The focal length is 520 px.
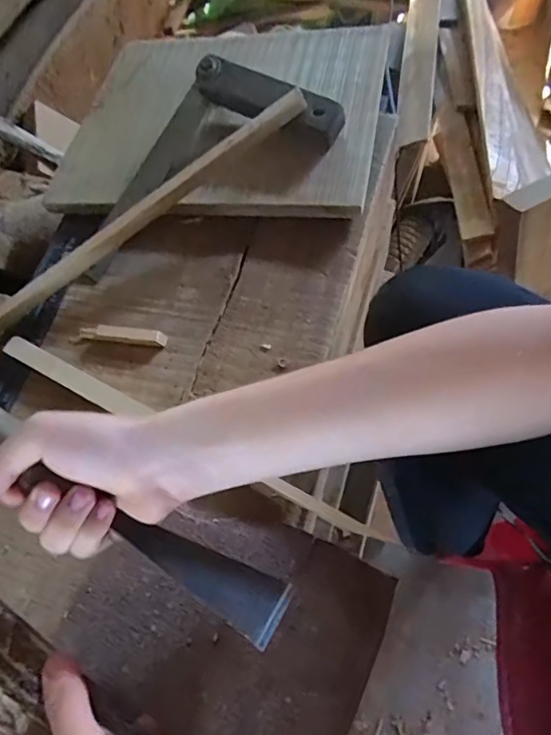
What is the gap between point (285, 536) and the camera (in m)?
0.356

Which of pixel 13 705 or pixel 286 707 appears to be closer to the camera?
pixel 13 705

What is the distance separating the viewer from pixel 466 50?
960mm

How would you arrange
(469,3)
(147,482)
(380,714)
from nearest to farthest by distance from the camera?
(147,482), (380,714), (469,3)

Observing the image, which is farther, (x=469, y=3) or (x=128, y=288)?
(x=469, y=3)

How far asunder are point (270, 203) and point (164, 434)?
26.2cm

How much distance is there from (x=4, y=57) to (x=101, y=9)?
0.236 meters

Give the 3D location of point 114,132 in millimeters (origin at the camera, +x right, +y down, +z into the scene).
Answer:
(-168, -245, 538)

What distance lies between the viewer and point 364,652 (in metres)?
0.335

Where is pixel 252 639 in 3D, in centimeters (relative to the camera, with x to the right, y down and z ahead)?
(-1.2, 14.3, 27.2)

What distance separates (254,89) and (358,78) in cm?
10.7

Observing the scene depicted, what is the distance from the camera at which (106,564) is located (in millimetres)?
368

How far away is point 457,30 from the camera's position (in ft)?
3.313

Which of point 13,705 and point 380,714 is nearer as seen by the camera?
point 13,705

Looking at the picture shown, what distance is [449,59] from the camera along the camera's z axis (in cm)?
97.1

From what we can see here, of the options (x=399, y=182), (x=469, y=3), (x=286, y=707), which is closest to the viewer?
(x=286, y=707)

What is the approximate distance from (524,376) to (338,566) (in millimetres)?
175

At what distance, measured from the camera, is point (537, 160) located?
0.834 metres

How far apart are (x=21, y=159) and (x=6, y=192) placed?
0.117 m

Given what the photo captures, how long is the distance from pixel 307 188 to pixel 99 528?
1.081 feet

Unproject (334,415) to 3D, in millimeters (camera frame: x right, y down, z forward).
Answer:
(32, 26, 282)

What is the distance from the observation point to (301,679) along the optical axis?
32.6 centimetres

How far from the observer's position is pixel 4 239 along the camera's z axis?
0.516m
